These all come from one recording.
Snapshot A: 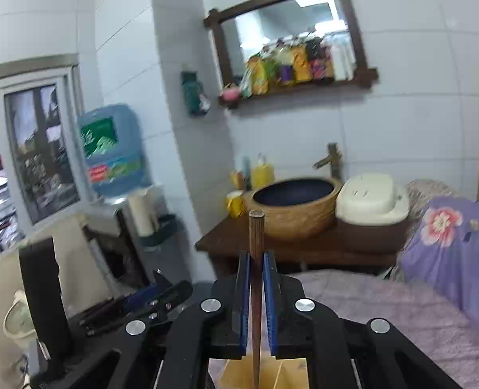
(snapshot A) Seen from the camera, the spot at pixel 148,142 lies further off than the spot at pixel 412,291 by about 22.9 inches.
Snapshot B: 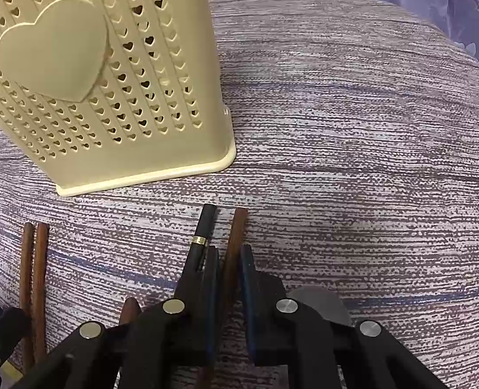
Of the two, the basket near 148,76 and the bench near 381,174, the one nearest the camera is the basket.
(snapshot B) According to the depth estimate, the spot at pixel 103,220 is 5.9 inches from the camera.
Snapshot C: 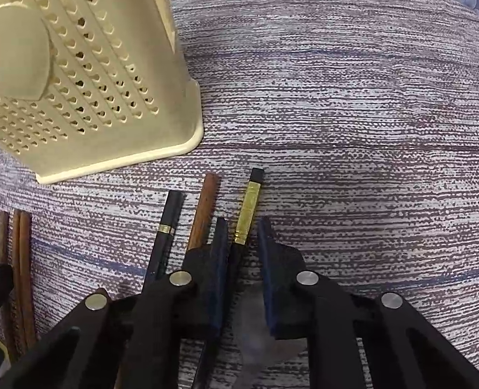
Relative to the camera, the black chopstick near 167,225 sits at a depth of 5.3 inches.
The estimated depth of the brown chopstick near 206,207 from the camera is 5.4 inches.
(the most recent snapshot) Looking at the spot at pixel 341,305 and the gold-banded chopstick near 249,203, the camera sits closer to the spot at pixel 341,305.
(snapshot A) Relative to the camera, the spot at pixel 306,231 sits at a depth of 32.5 inches.
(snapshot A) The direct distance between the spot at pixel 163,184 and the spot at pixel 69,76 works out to 31.4 inches.
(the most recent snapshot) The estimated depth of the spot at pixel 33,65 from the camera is 3.2 inches.
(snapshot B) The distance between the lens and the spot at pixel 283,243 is 5.3 inches.
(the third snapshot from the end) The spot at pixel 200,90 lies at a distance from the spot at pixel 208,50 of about 12.5 inches.
